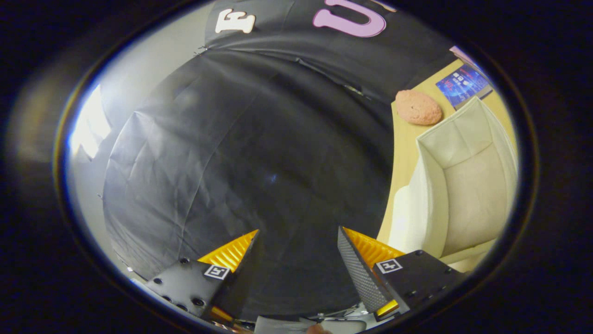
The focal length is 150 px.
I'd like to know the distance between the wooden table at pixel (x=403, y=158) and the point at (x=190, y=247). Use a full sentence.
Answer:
Taking depth into account, the wooden table at pixel (x=403, y=158) and the point at (x=190, y=247) are 35.0 inches apart.
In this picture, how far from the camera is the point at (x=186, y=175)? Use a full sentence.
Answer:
Looking through the camera, the point at (x=186, y=175) is about 16.0 inches away.
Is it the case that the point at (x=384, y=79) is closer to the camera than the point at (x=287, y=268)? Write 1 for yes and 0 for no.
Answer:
0
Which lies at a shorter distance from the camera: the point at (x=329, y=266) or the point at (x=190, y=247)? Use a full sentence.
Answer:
The nearer to the camera, of the point at (x=329, y=266) and the point at (x=190, y=247), is the point at (x=190, y=247).
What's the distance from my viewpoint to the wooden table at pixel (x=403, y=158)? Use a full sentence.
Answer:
The camera is separated from the wooden table at pixel (x=403, y=158) by 18.9 inches.
